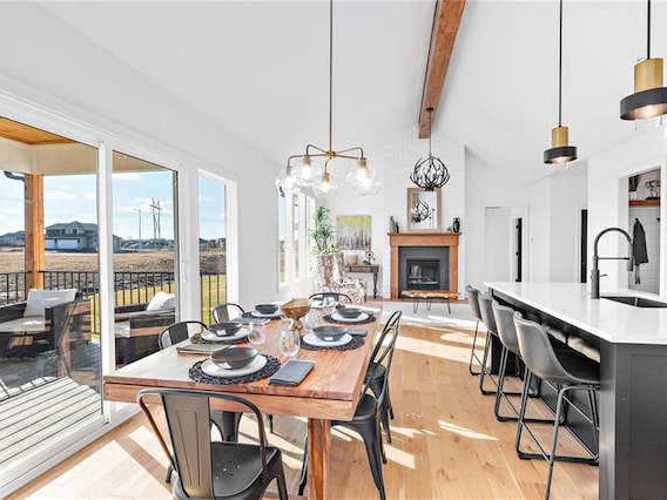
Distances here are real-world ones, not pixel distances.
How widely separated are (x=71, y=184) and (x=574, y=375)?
10.2 ft

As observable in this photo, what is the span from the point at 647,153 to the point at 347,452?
417cm

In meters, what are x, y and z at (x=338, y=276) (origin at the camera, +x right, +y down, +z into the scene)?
(0.10, 0.50, 7.21)

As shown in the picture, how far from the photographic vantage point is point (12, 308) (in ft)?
6.82

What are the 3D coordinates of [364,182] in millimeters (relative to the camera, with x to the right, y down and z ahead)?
(236, -510, 2859)

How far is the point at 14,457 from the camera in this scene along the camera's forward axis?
2056 millimetres

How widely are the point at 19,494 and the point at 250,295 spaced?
3.05m

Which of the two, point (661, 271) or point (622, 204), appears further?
point (622, 204)

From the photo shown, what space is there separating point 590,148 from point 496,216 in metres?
3.57

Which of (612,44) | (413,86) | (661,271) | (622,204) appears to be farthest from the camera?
(413,86)

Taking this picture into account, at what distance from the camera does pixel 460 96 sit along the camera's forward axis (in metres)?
5.51

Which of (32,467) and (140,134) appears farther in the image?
(140,134)

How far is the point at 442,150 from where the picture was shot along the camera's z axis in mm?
7764

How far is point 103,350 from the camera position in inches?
102

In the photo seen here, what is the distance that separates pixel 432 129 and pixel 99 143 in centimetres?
644

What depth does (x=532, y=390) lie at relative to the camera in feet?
10.5

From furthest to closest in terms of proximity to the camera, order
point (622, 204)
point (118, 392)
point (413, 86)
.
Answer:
1. point (413, 86)
2. point (622, 204)
3. point (118, 392)

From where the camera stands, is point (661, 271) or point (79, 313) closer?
point (79, 313)

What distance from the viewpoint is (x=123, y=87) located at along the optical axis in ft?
8.59

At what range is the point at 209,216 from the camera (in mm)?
3995

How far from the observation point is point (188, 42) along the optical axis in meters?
2.66

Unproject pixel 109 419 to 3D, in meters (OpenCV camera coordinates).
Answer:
(-1.52, 1.15, 2.59)

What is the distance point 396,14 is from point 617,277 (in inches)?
159
